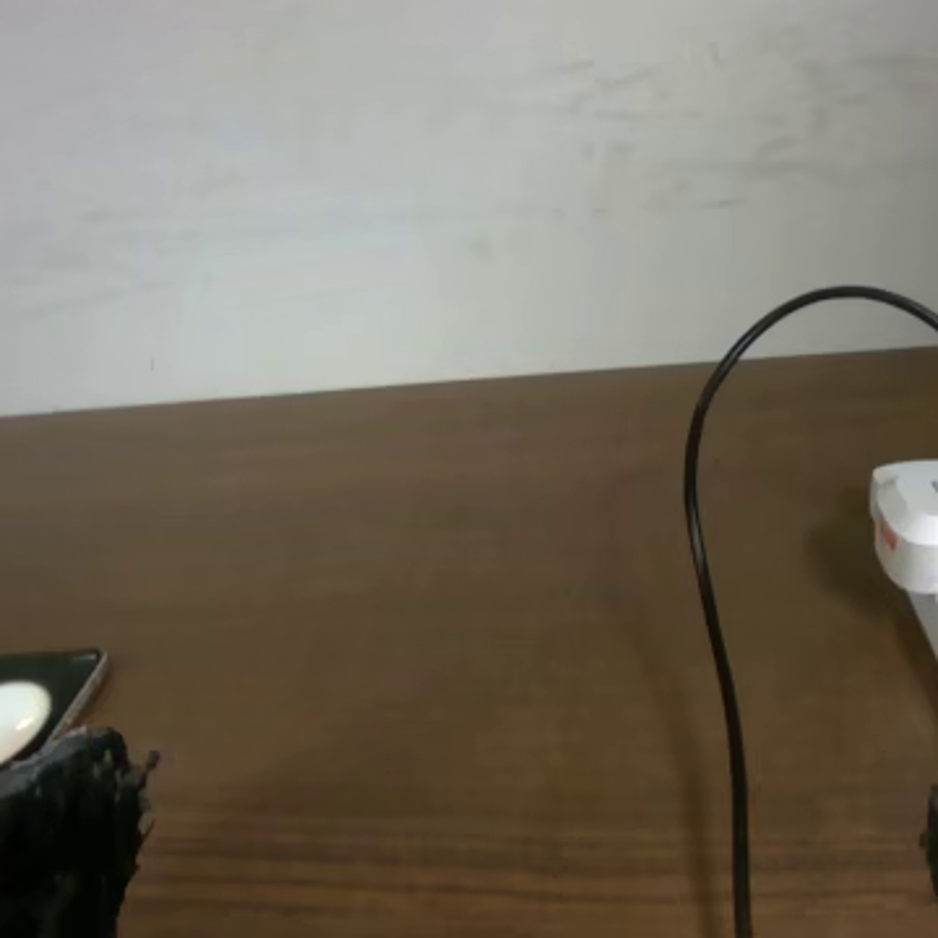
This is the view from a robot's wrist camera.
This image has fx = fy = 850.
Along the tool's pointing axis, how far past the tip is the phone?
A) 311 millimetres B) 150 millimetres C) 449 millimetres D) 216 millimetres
D) 216 millimetres
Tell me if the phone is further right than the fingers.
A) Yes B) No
B) No
